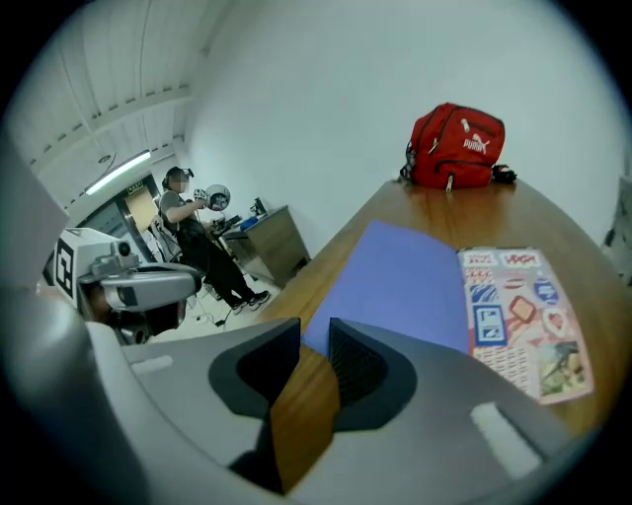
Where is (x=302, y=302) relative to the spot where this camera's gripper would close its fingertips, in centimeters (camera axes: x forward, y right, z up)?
(12.7, -1.7, -3.2)

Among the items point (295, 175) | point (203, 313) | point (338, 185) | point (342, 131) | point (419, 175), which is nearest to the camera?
point (419, 175)

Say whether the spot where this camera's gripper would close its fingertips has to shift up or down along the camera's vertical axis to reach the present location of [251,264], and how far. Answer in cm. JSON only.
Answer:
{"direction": "down", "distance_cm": 11.3}

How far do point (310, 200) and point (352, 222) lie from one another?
2.569 ft

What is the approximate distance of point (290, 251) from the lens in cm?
143.1

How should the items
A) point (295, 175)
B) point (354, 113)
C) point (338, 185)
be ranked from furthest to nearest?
point (295, 175), point (338, 185), point (354, 113)

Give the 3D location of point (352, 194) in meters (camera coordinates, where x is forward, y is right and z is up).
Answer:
(0.917, 0.224, 0.356)

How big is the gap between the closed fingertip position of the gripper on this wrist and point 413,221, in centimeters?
33.2

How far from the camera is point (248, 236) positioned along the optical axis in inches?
44.02

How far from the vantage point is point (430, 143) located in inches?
15.09

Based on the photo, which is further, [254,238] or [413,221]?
[254,238]

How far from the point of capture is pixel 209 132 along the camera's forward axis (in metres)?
1.332

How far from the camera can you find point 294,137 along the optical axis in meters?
0.879

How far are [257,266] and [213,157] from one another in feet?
5.337

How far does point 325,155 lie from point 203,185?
2.717 m

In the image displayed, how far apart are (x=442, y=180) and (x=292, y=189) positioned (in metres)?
1.048

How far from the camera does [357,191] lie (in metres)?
0.881

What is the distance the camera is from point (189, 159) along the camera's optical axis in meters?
2.136

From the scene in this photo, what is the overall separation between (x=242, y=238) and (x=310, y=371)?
1293mm

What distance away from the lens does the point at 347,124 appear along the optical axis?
0.662 m

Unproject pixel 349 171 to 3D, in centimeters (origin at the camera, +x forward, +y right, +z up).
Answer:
(83.2, 19.2, 47.8)

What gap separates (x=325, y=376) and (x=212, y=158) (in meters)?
2.491

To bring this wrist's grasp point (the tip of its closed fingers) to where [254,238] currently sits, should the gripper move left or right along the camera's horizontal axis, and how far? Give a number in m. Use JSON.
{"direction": "left", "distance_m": 0.503}

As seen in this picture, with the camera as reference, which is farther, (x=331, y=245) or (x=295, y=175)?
(x=295, y=175)

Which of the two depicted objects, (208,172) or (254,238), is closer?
(254,238)

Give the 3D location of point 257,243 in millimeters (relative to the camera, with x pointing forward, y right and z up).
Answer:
(1176, -493, 56)

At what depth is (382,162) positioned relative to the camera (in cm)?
69.1
